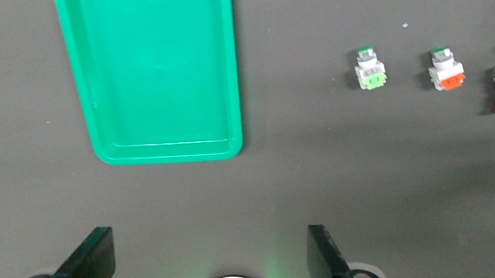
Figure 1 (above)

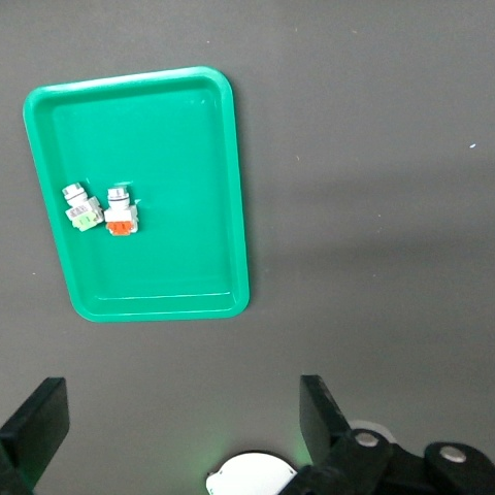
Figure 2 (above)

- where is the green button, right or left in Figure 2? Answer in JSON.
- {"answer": "left"}
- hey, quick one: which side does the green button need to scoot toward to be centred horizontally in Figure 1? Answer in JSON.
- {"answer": "left"}
